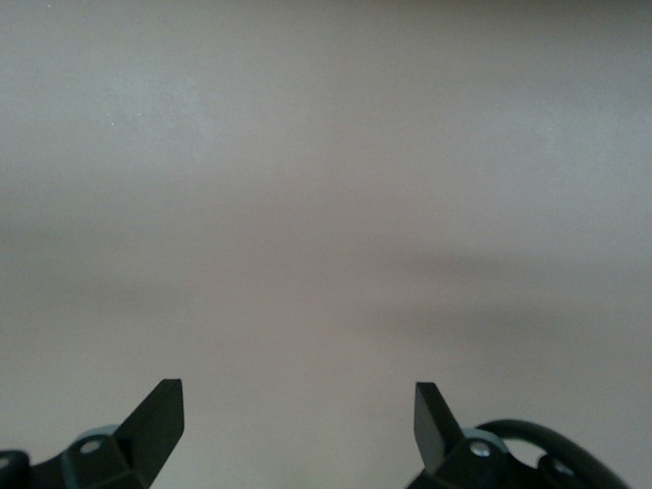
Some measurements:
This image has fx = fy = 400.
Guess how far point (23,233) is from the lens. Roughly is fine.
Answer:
22 inches
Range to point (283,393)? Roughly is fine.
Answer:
23 inches
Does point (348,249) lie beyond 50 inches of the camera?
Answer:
No
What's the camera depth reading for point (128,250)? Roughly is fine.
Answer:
22 inches
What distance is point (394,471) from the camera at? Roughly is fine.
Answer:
24 inches
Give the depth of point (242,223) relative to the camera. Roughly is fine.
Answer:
21 inches
